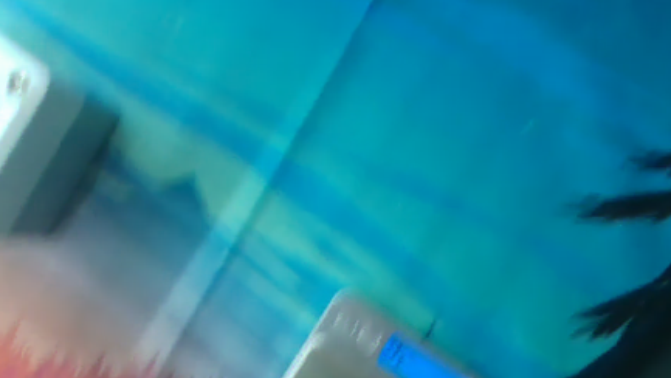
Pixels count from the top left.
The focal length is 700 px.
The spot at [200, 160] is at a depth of 0.352 metres.
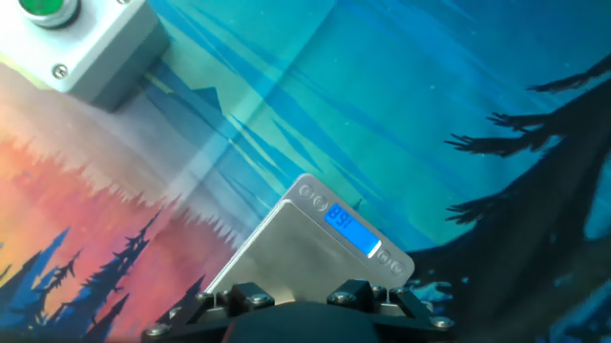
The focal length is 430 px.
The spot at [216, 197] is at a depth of 0.298 metres.
